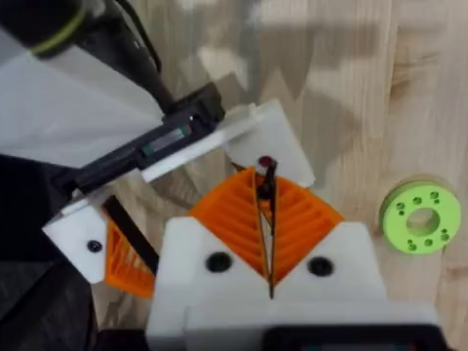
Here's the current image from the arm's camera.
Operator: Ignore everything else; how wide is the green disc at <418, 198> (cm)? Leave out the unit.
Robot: 8.8
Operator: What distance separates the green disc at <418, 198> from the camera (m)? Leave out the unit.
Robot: 0.402
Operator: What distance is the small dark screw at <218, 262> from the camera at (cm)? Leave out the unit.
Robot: 11.1
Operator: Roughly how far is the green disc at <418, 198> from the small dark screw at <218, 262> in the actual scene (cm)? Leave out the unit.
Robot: 34.6
